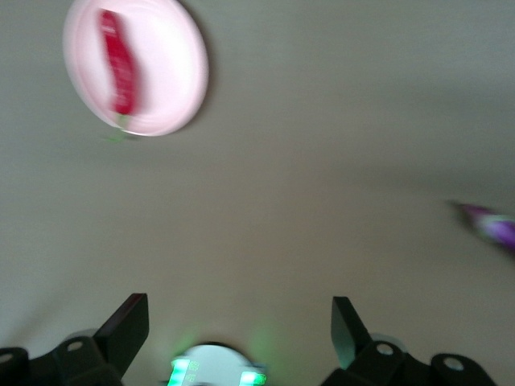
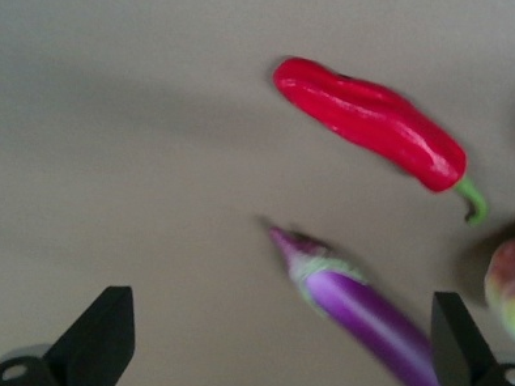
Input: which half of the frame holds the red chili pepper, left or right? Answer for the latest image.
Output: Right.
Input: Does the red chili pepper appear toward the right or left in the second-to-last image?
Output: Left.
